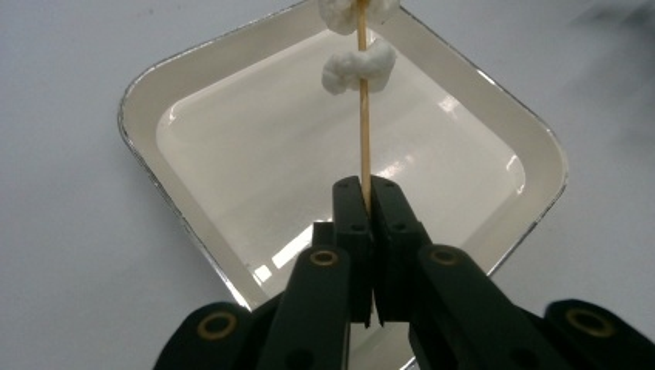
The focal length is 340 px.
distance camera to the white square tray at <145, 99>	13.9 centimetres.
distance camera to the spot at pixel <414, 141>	16.0 centimetres.
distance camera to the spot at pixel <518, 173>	16.0 centimetres.
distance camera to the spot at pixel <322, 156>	15.0 centimetres.
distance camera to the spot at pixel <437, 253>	7.0 centimetres.
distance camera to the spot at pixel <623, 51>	21.9 centimetres.
